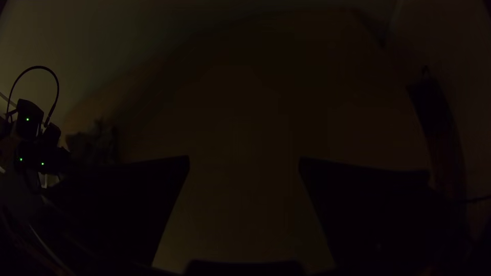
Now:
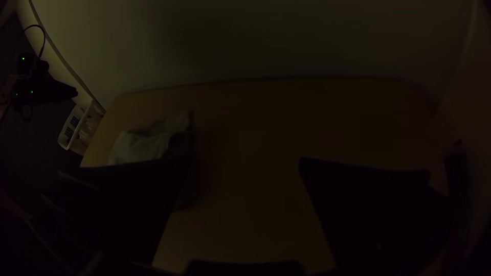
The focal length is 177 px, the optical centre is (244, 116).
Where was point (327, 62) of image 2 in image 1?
[229, 10]
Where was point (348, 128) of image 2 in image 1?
[257, 72]
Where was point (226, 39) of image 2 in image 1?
[123, 25]
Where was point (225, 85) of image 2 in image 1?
[137, 69]
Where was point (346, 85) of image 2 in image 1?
[253, 27]
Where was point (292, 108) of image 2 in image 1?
[194, 69]
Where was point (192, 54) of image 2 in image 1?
[102, 52]
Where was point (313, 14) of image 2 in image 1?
out of view
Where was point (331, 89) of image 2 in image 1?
[236, 36]
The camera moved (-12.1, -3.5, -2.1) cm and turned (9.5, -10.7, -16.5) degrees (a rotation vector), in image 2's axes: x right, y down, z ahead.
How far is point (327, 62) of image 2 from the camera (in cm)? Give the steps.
In image 1: (229, 10)
Lens distortion: too large to triangulate
Depth ≈ 40.9 cm
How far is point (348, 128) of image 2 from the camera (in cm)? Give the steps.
In image 1: (257, 72)
Lens distortion: too large to triangulate
Depth ≈ 31.4 cm
